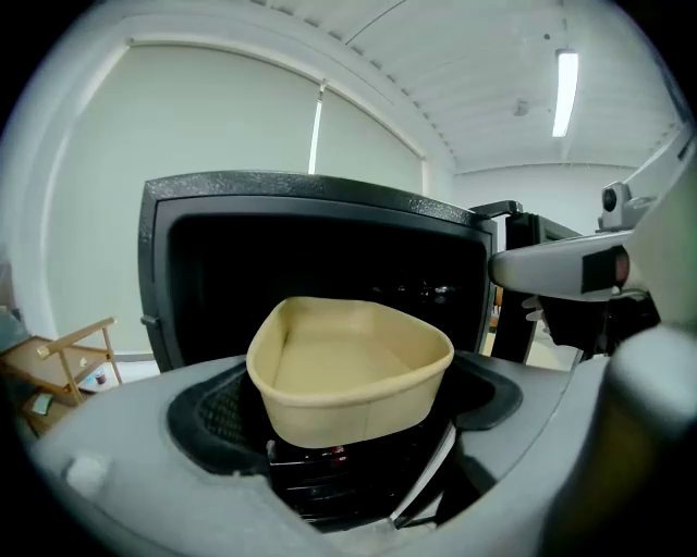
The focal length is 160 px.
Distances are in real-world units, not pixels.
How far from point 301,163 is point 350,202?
1168mm

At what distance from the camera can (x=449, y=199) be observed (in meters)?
2.33

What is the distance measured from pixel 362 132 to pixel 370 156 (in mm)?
258

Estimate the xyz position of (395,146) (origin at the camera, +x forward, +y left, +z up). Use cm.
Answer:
(163.1, -54.0, 156.3)

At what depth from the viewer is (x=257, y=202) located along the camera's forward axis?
3.97 inches

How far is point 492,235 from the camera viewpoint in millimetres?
173

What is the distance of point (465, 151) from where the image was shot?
6.705ft

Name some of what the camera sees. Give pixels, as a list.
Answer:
- container [349, 369]

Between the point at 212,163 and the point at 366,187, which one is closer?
the point at 366,187

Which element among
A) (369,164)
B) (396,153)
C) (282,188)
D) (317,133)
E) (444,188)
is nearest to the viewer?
(282,188)

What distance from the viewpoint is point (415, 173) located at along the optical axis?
1.96 m

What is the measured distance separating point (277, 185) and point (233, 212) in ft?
0.12

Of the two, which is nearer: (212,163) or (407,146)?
(212,163)

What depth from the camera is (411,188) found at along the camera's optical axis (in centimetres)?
189.4

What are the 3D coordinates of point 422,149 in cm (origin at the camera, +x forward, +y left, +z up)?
(188.1, -100.9, 180.2)

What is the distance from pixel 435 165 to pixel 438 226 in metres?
2.69

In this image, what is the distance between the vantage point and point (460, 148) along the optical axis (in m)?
2.00

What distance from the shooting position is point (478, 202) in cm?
234.0
